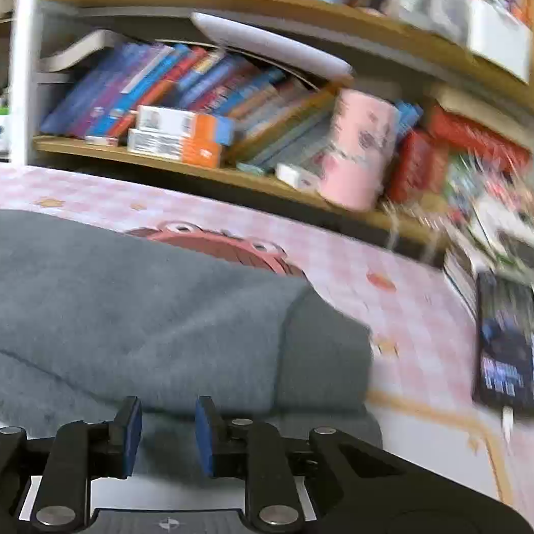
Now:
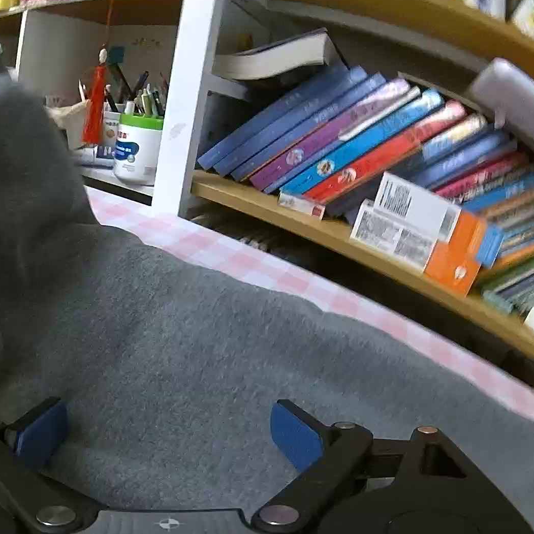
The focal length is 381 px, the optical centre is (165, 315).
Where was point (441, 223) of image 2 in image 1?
[182, 125]
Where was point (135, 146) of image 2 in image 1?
[0, 128]
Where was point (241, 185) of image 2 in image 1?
[69, 138]
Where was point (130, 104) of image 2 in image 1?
[0, 99]
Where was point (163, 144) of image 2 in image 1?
[11, 122]
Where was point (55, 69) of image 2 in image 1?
out of view
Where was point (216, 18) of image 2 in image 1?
[33, 37]
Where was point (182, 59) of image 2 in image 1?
[16, 67]
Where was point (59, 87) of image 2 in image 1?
out of view
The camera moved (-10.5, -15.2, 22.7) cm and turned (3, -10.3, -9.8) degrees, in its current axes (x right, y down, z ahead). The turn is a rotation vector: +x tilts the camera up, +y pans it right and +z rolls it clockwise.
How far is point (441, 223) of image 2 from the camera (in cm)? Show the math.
Match in image 1: (182, 125)
Lens distortion: too large to triangulate
Estimated depth ~ 29.5 cm
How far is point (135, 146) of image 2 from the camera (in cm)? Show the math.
Match in image 1: (0, 128)
Lens distortion: too large to triangulate
Estimated depth ~ 49.9 cm
